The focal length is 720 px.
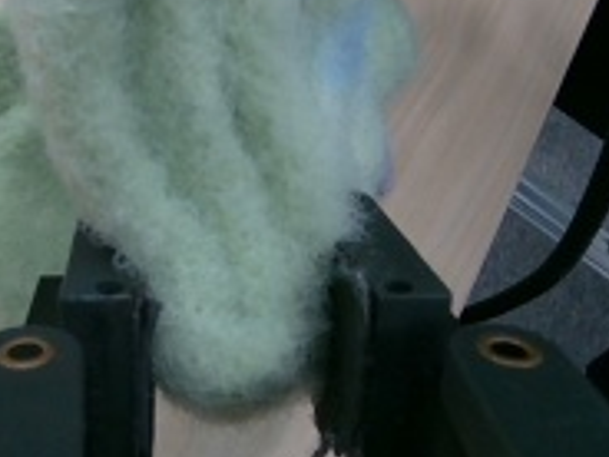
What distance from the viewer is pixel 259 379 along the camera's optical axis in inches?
3.29

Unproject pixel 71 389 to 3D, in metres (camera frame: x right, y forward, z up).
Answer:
(-0.021, 0.062, -0.014)

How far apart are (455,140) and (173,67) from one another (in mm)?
195

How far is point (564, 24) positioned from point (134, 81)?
0.302 m

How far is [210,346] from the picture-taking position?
83mm

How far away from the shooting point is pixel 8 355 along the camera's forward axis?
6.5 centimetres

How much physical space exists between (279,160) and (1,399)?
0.134ft

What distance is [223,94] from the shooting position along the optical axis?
0.083 metres

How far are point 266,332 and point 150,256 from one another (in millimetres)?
16

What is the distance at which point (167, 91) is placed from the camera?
0.081 metres

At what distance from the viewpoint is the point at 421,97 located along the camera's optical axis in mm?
267

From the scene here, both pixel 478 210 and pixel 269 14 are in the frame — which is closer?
pixel 269 14

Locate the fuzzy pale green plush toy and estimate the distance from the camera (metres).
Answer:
(193, 104), 0.082 metres

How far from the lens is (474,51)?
0.978 ft

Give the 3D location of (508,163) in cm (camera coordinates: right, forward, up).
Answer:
(7.0, 27.0, 2.3)

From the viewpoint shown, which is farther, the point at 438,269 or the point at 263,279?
the point at 438,269

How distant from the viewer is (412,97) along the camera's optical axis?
26.4 cm

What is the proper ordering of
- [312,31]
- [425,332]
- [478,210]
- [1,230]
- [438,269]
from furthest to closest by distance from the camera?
[478,210], [438,269], [1,230], [312,31], [425,332]
